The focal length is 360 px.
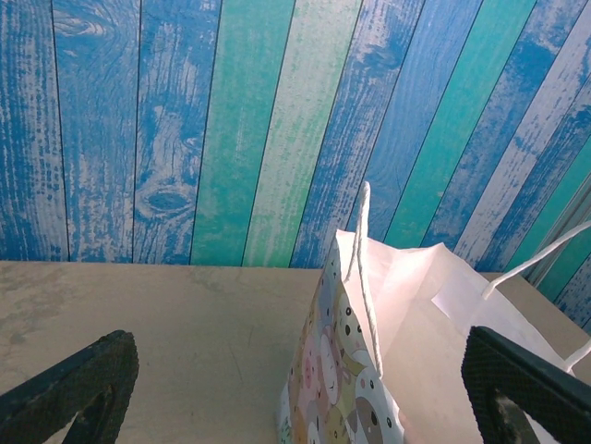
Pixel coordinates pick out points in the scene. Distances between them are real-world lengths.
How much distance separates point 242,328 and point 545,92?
68.1cm

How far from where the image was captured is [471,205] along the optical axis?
0.761m

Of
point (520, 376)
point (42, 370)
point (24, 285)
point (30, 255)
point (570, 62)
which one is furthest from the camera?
point (570, 62)

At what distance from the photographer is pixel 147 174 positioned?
0.551 metres

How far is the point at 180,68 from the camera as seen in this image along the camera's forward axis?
48.9 cm

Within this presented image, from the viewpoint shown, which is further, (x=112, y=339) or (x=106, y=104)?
(x=106, y=104)

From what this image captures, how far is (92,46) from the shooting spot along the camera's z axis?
450 mm

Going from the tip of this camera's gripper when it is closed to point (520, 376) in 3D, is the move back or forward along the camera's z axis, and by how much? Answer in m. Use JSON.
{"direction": "back", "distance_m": 0.025}

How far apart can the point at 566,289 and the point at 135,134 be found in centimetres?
98.0

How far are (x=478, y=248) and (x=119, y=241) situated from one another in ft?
2.489

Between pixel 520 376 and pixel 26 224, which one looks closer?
pixel 520 376

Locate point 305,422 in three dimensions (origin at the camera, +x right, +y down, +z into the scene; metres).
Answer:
(0.007, 0.169, 0.304)

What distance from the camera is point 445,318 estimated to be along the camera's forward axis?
32.8 cm

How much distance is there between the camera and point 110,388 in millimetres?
83

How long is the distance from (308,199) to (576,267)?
674mm

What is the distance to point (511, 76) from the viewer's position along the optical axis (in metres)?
0.623

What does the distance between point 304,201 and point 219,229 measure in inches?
6.24

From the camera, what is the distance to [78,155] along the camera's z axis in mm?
510

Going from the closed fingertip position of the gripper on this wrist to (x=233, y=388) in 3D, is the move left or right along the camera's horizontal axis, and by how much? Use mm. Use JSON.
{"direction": "left", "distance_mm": 81}

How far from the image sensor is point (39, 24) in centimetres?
42.5

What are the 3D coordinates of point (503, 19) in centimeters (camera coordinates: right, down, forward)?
(32.9, -32.2, 56.7)

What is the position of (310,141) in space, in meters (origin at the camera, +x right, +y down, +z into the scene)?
(0.022, -0.133, 0.594)

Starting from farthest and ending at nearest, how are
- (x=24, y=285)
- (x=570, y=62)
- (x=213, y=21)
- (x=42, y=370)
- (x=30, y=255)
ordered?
(x=570, y=62)
(x=30, y=255)
(x=24, y=285)
(x=213, y=21)
(x=42, y=370)

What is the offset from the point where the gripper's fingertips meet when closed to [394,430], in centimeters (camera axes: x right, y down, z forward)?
(4.6, 6.7, 7.6)

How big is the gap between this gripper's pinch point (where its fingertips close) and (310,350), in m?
0.223

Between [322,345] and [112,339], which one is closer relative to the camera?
[112,339]
